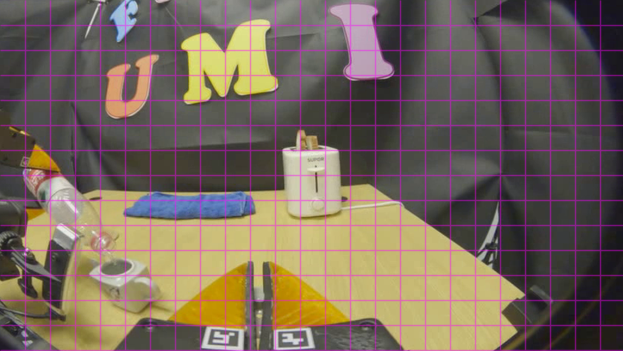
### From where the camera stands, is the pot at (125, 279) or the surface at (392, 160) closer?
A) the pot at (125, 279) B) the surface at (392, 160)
A) the pot at (125, 279)

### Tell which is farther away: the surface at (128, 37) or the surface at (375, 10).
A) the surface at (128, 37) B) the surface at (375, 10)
A) the surface at (128, 37)

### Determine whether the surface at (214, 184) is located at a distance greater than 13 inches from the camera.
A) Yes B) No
A) Yes

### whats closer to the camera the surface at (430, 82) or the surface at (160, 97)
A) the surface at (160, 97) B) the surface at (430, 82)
B) the surface at (430, 82)

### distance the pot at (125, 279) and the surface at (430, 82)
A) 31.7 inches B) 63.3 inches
A) 31.7 inches

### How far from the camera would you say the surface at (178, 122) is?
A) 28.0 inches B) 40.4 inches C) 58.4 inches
A) 28.0 inches

